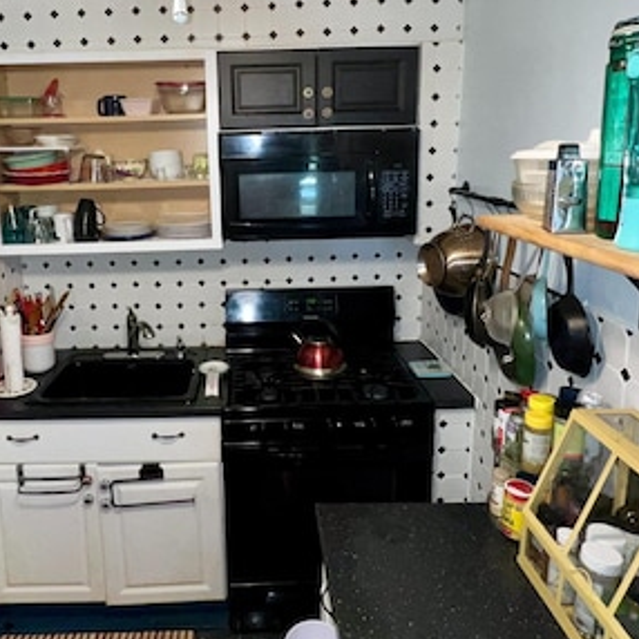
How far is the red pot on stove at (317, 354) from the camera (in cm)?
215.6
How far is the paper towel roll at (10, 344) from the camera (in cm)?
209.8
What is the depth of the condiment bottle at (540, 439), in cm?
124.1
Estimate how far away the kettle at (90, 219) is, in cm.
214.3
